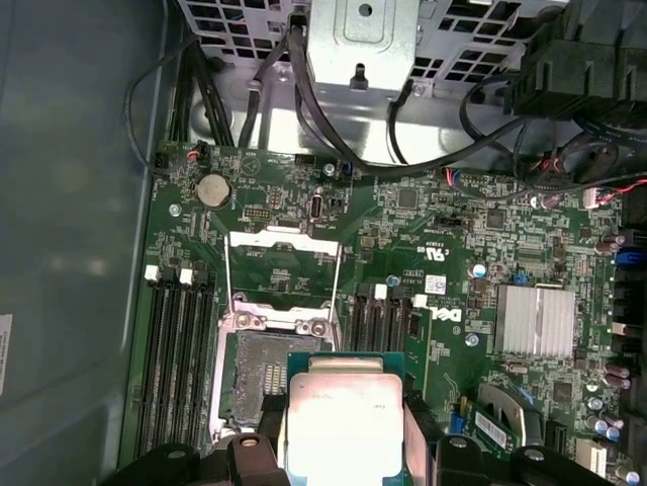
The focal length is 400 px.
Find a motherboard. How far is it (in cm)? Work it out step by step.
Location: (279, 253)
Opposite edges: (137, 302), (610, 345)
Size in the image = sqrt((610 - 137)**2 + (345 - 302)**2) = 475 px
Actual size ~ 30.0 cm
Depth = focal length * actual size / size in the image = 400 * 30.0 / 475 = 25.3 cm
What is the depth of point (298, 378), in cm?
14.9
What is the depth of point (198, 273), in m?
0.235
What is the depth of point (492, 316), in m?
0.254
